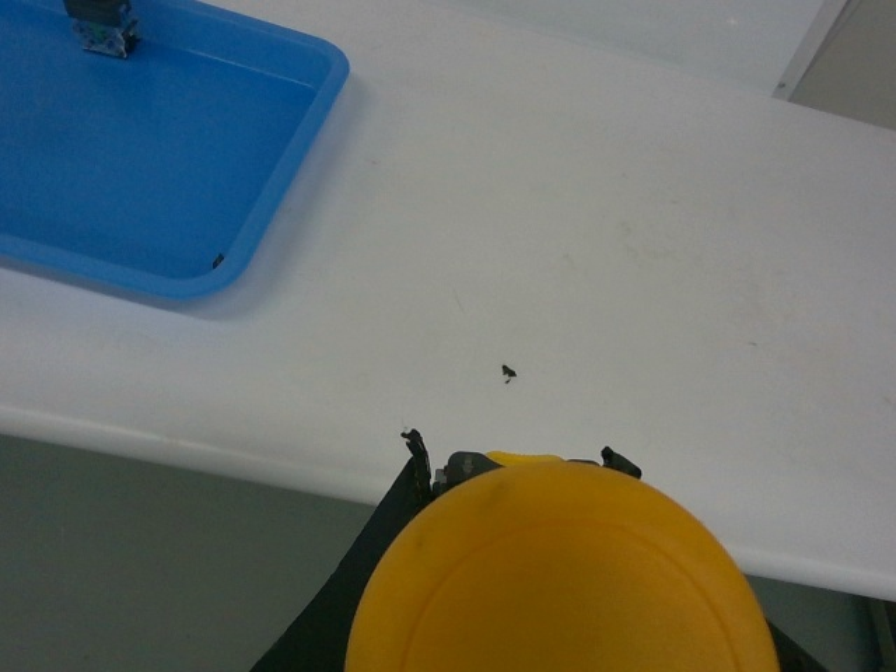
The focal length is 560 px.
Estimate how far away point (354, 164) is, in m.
0.405
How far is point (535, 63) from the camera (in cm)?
52.2
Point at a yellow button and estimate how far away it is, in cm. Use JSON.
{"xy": [560, 574], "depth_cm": 6.4}
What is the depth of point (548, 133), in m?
0.471
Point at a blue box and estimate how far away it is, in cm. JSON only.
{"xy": [286, 160], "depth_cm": 35.2}
